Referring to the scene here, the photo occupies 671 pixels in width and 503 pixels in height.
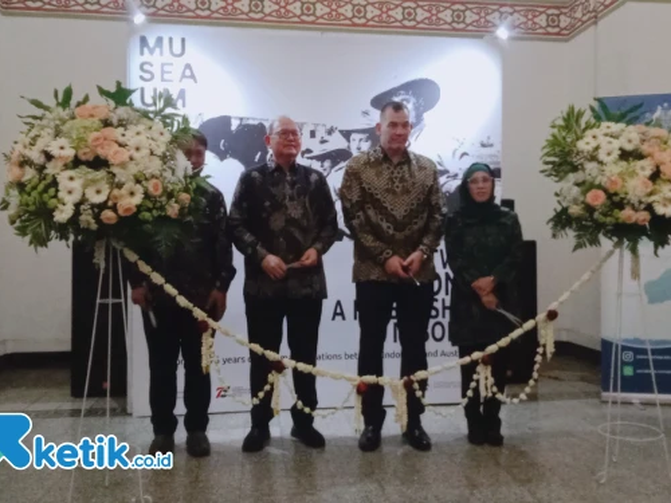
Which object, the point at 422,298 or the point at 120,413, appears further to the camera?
the point at 120,413

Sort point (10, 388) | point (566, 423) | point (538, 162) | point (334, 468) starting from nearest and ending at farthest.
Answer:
point (334, 468) < point (566, 423) < point (10, 388) < point (538, 162)

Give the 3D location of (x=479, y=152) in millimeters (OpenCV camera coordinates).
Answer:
(874, -601, 3835)

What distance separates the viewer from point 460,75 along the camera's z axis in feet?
12.6

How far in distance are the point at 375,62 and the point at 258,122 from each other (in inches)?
31.2

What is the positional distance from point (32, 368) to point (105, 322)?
4.34ft

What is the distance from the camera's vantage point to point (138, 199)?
224 cm

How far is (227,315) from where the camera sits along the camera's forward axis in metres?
3.66

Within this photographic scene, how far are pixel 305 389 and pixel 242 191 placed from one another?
988mm

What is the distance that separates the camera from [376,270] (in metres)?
2.95

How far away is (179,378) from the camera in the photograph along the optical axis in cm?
361

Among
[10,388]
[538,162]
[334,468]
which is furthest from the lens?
[538,162]

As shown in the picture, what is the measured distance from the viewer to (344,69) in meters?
3.81

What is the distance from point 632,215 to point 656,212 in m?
0.10

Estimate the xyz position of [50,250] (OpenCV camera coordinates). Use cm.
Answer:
(-217, -1, 487)

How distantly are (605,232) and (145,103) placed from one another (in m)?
2.51

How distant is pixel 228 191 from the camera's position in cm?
369

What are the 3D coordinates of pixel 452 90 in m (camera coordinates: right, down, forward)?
(0.71, -0.98, 3.84)

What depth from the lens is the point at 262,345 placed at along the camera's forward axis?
2.99 metres

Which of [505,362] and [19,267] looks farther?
[19,267]

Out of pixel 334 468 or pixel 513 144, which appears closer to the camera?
pixel 334 468

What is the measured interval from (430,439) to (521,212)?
9.00 ft

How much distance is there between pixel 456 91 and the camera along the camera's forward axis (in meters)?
3.84
